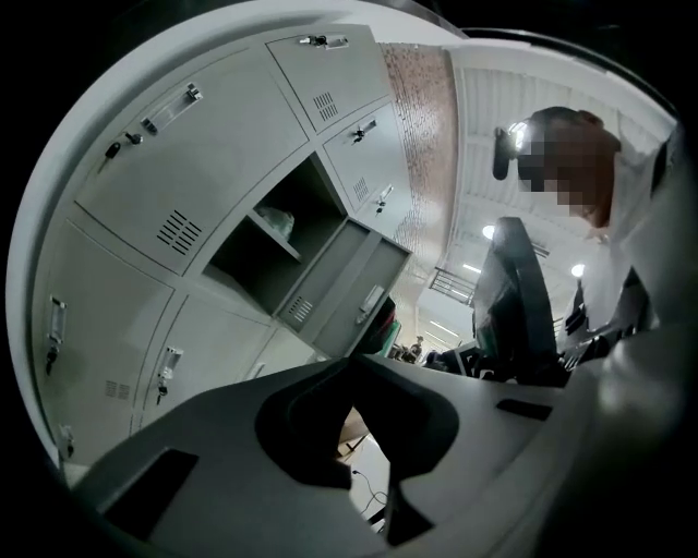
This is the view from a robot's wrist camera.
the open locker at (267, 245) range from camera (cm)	65.7
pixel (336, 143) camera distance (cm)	39.6
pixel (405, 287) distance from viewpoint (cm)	308.5
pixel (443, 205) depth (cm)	311.8
